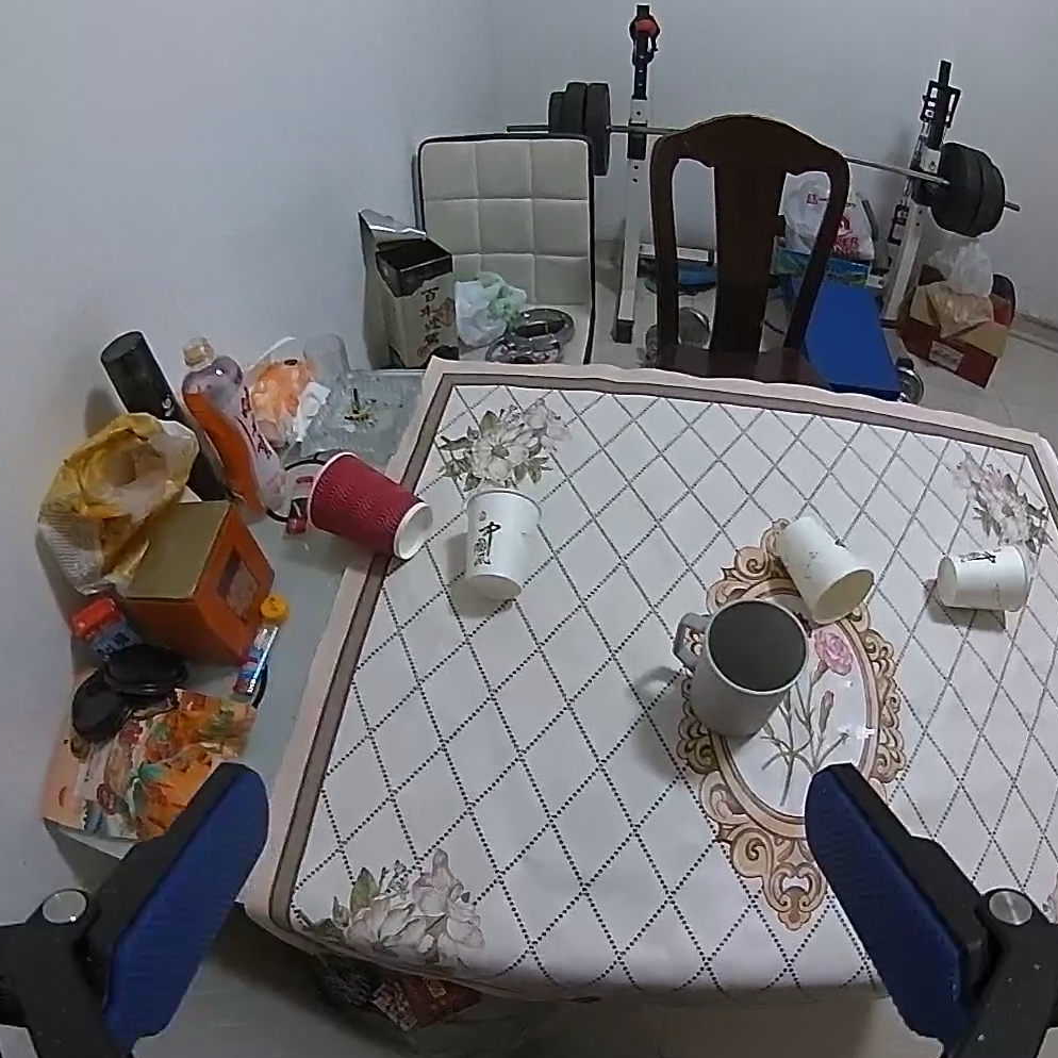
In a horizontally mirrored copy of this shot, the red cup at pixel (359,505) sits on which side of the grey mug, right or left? right
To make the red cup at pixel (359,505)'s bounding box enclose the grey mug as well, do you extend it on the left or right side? right
